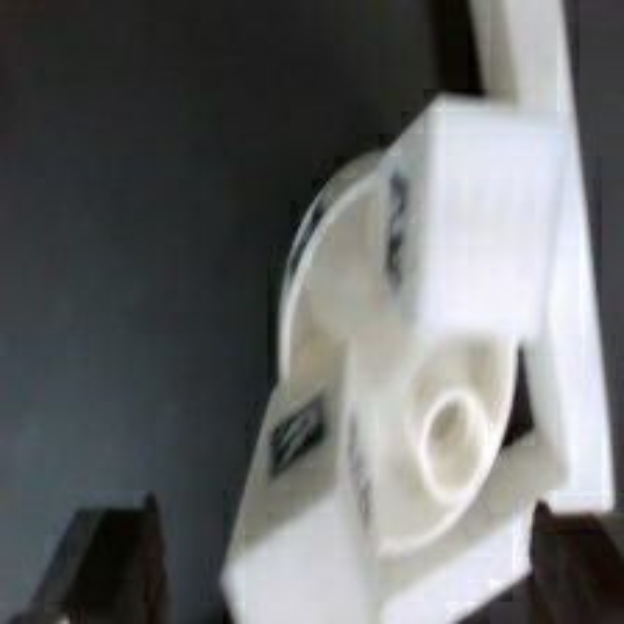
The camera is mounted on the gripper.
Query: From the camera's point of view, is point (316, 516) or point (162, 129) farther away?
[1] point (316, 516)
[2] point (162, 129)
Result: 2
Query: Is point (65, 215) less than 130 mm from the camera?
[1] No
[2] Yes
Result: 1
Query: I'm checking: point (486, 497) further than 500 mm from the camera?
[1] Yes
[2] No
Result: 2
